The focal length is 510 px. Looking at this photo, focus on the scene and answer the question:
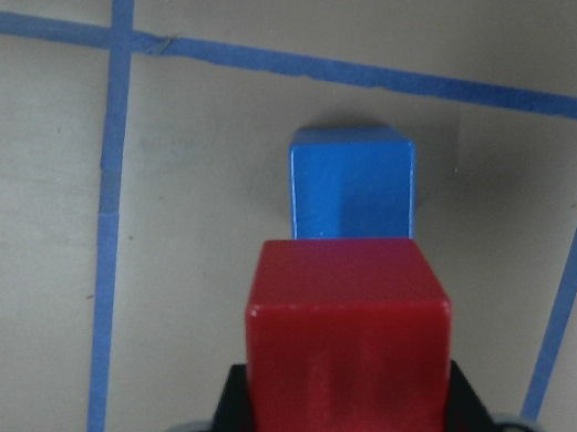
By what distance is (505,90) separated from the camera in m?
0.24

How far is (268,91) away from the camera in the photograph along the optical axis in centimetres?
24.2

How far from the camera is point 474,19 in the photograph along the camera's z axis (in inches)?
9.03

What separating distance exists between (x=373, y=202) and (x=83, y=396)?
20.2cm

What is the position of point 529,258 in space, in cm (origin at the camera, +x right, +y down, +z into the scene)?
(12.3, 2.2, 26.0)

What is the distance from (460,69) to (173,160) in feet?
0.47

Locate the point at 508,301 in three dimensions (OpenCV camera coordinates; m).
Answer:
(0.115, 0.045, 0.267)

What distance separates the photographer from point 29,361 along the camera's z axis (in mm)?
287

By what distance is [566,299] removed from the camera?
0.872 ft

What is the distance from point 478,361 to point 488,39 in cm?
16.7

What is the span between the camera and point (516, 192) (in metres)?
0.25

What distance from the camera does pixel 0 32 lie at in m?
0.24

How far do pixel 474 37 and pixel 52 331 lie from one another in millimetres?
261

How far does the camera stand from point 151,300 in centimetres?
27.4

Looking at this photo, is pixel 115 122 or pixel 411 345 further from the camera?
pixel 115 122

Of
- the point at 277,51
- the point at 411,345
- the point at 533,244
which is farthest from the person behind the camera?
the point at 533,244

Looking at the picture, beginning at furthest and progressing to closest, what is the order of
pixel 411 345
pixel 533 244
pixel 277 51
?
pixel 533 244, pixel 277 51, pixel 411 345

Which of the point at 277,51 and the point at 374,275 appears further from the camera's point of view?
the point at 277,51

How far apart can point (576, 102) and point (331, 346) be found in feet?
0.62

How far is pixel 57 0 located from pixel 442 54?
0.18 m

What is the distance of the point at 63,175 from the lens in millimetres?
257

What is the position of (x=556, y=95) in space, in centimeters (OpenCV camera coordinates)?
(12.6, -5.7, 23.7)

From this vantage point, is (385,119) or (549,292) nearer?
(385,119)
